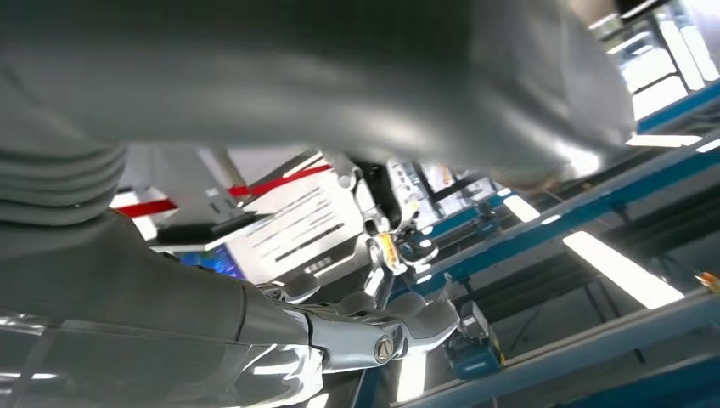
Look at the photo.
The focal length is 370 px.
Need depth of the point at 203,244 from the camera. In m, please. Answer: Its depth is about 1.200 m.
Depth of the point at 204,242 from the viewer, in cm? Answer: Around 120.5 cm.
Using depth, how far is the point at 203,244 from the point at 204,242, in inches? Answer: They're about 0.3 in apart.
